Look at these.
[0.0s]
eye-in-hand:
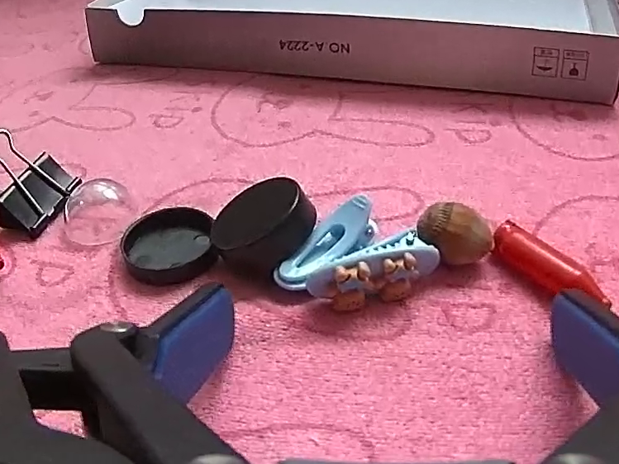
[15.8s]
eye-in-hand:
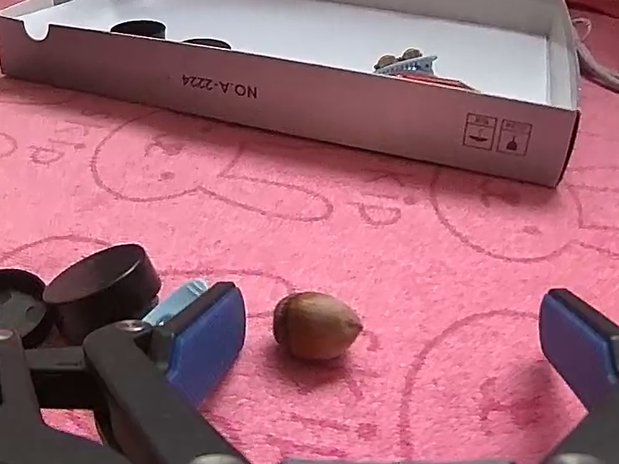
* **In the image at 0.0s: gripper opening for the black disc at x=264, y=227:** 34 mm
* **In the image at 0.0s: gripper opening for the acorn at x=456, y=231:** 22 mm
